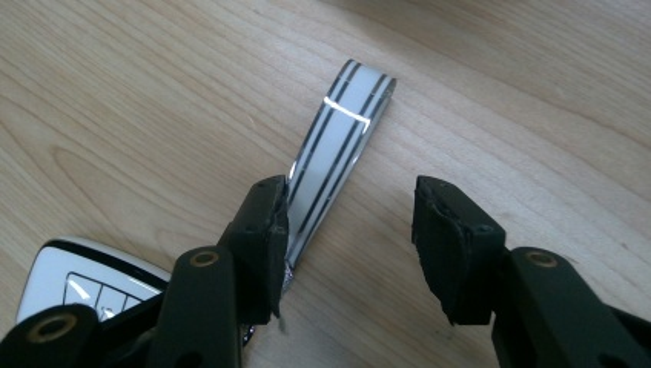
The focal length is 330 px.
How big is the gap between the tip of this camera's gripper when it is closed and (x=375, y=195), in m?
0.014

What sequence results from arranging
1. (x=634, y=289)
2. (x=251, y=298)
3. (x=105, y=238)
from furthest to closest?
(x=105, y=238) → (x=634, y=289) → (x=251, y=298)

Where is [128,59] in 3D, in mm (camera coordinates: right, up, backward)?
(-82, 52, -139)

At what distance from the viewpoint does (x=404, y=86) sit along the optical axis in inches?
4.89

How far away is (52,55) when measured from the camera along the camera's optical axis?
0.143m

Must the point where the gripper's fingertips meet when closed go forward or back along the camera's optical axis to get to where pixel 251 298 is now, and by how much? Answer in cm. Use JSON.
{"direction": "back", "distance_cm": 4.0}

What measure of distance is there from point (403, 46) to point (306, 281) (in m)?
0.095

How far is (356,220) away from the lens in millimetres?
123

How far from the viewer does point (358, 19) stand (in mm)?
128

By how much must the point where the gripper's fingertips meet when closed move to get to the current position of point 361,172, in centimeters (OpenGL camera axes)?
(0.5, 1.1, -1.1)

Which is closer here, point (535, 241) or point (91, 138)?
point (535, 241)

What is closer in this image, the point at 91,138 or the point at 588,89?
the point at 588,89

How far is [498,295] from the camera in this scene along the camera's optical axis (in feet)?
0.230

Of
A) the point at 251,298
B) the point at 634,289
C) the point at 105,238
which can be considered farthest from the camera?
the point at 105,238

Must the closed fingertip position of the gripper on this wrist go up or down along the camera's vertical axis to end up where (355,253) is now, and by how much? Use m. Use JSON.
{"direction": "down", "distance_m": 0.019}

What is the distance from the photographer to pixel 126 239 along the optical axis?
0.133 m

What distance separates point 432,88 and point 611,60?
6.2 centimetres

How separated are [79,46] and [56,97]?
0.024 metres

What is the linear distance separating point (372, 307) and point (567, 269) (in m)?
0.069

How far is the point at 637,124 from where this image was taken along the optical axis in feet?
0.373

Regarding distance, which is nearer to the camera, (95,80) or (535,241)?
(535,241)

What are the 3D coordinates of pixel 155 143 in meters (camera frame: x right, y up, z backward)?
(-0.068, 0.016, -0.135)

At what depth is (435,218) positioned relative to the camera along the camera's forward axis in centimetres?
8.0

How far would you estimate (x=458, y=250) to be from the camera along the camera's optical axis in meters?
0.071

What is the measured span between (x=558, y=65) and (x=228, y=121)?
12.4 cm

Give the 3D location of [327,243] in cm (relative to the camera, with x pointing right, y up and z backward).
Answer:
(0.1, -2.2, -12.3)

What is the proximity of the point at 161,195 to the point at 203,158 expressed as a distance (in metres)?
0.022
